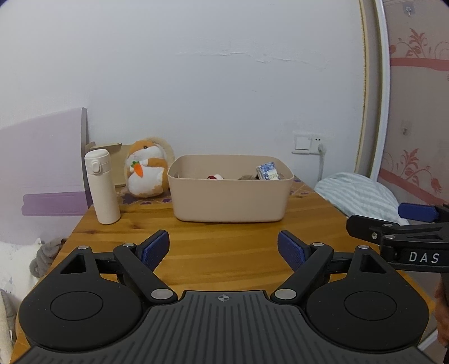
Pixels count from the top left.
Q1. Which half of the photo would a careless crop have to discard to lose the white flask seen at column 101, row 187, right or left?
A1. left

Q2. If this photo were rotated 360 degrees, which side would the carrot seen at column 138, row 169 be on, left or right?
A2. left

Q3. In which direction, rightward or leftward from the camera, would a sideways sweep of the blue-and-white packet seen at column 267, row 171 bring it into contact with the white flask seen at column 101, row 187?
A3. leftward

Q4. Would it be wrong to deny that the carrot seen at column 138, row 169 is to the right of the blue-and-white packet seen at column 267, row 171, from the camera's perspective?
A4. no

